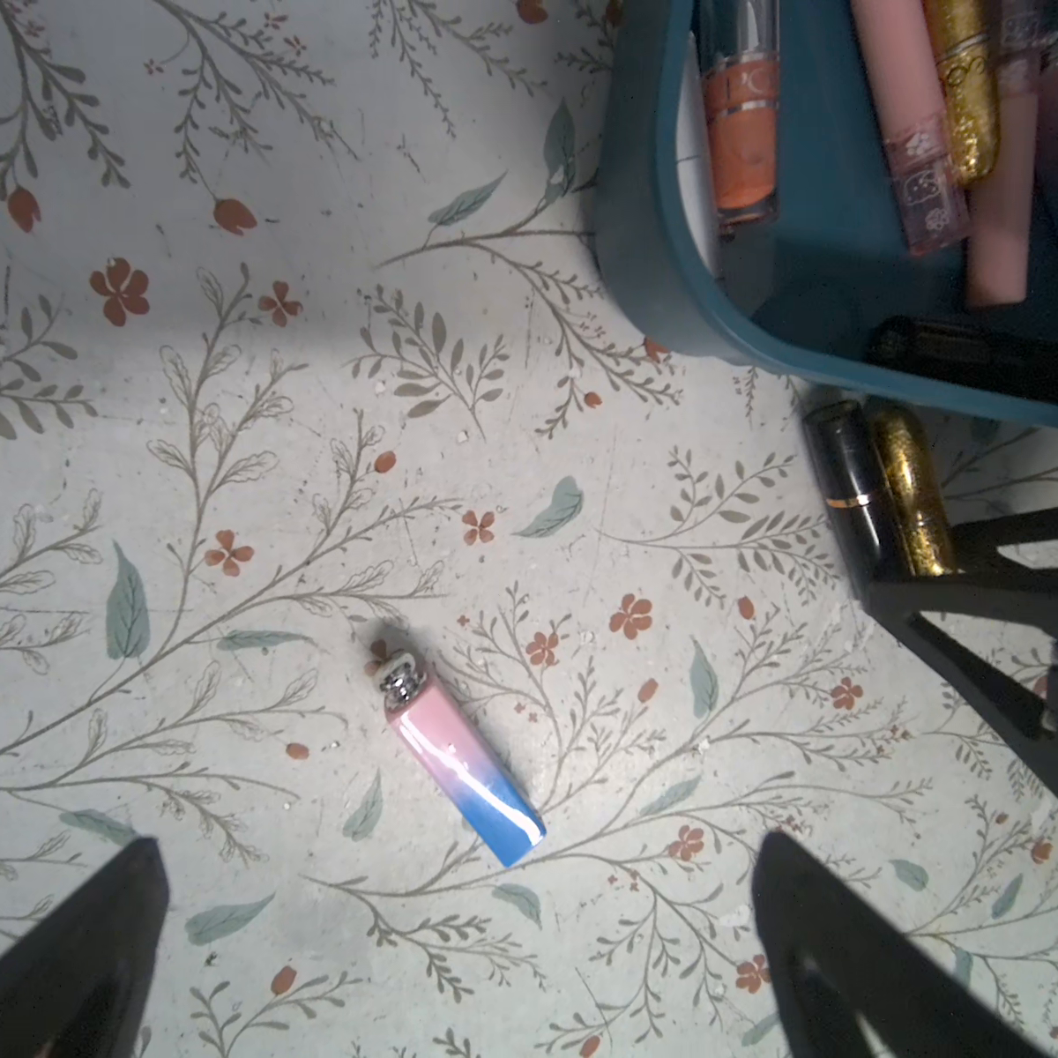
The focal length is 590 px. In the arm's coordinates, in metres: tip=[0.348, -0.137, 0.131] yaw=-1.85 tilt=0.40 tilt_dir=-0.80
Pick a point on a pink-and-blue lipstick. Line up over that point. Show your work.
Pink-and-blue lipstick: pixel (440, 736)
Going straight down, the gripper lands at: (387, 640)
Offset right in the picture ≈ 0.015 m
Offset up in the picture ≈ -0.026 m
Picture right, in the arm's axes = (cos(yaw), sin(yaw)) = (cos(-1.85), sin(-1.85)) = (-0.276, -0.961)
Picture up, in the arm's axes = (-sin(yaw), cos(yaw)) = (0.961, -0.276)
Move = offset right × picture right + offset up × picture up = 0.015 × (-0.276, -0.961) + (-0.026) × (0.961, -0.276) = (-0.029, -0.007) m
Goal = tip + move = (0.348, -0.137) + (-0.029, -0.007) = (0.319, -0.144) m
Distance to move = √((-0.029)² + (-0.007)²) = 0.030 m
Lined up before the move (within 0.02 m)? 0.030 ≥ 0.02, so no
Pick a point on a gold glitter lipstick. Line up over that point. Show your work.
Gold glitter lipstick: pixel (957, 38)
Going straight down, the gripper lands at: (387, 640)
Offset right in the picture ≈ 0.187 m
Offset up in the picture ≈ 0.187 m
Picture right, in the arm's axes = (cos(yaw), sin(yaw)) = (cos(-1.85), sin(-1.85)) = (-0.276, -0.961)
Picture up, in the arm's axes = (-sin(yaw), cos(yaw)) = (0.961, -0.276)
Move = offset right × picture right + offset up × picture up = 0.187 × (-0.276, -0.961) + 0.187 × (0.961, -0.276) = (0.128, -0.231) m
Goal = tip + move = (0.348, -0.137) + (0.128, -0.231) = (0.476, -0.368) m
Distance to move = √(0.128² + (-0.231)²) = 0.264 m
Lined up before the move (within 0.02 m)? 0.264 ≥ 0.02, so no
